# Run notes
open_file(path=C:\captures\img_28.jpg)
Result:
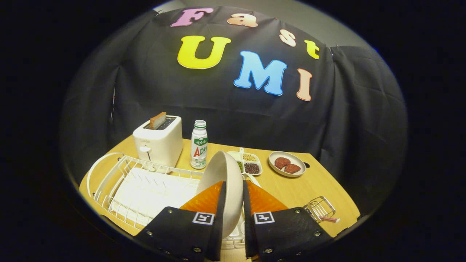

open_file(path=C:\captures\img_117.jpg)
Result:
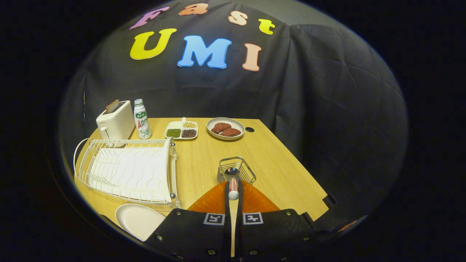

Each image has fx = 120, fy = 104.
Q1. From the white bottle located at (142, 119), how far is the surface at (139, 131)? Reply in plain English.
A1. approx 6.3cm

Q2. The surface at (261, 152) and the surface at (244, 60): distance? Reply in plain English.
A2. 80.4cm or so.

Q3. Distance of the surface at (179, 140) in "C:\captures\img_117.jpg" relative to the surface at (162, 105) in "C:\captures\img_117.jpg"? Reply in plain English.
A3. 46.0cm

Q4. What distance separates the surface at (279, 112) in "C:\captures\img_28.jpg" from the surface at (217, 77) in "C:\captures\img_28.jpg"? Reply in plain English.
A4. That's roughly 49.7cm.

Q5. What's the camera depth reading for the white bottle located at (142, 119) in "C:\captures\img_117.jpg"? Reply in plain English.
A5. It's roughly 36.1cm from the lens.

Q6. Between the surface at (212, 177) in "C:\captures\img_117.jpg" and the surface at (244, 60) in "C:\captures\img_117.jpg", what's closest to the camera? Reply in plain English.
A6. Should be the surface at (212, 177) in "C:\captures\img_117.jpg".

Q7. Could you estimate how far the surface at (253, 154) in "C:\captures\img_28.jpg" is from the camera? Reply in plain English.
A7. It's roughly 53.8cm from the lens.

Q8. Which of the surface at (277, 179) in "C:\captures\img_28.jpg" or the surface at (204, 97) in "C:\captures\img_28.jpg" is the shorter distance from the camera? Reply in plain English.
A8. It's the surface at (277, 179) in "C:\captures\img_28.jpg".

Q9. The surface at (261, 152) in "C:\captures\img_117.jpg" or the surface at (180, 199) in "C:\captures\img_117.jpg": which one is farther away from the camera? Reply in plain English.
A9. The surface at (261, 152) in "C:\captures\img_117.jpg".

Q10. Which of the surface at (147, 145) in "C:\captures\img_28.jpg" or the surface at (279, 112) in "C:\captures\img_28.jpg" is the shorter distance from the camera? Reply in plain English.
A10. Closer: the surface at (147, 145) in "C:\captures\img_28.jpg"

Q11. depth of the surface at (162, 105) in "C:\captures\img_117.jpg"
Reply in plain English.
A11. It's roughly 71.9cm from the lens.

